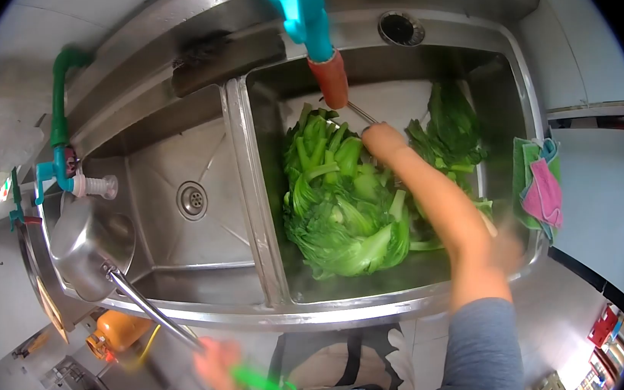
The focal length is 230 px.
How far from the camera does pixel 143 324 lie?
49.78 inches

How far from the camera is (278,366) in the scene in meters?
0.473

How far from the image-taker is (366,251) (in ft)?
1.330

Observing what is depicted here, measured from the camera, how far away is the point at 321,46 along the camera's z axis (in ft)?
0.449

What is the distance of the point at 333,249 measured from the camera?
1.400ft

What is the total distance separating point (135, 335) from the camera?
45.71 inches

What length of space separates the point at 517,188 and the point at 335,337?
54.8cm

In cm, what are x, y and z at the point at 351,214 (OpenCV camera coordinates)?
(7.5, 3.5, 43.7)

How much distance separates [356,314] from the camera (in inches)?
14.69

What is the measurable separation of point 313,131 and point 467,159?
394mm

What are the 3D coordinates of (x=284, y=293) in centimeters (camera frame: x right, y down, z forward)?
(-4.8, 17.4, 38.8)

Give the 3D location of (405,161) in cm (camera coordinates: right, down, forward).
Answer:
(14.9, -5.5, 35.3)

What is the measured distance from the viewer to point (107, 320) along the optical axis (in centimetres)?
101.6

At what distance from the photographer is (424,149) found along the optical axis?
1.631 feet

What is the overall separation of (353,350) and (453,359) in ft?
1.068

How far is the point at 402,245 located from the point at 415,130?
268 millimetres
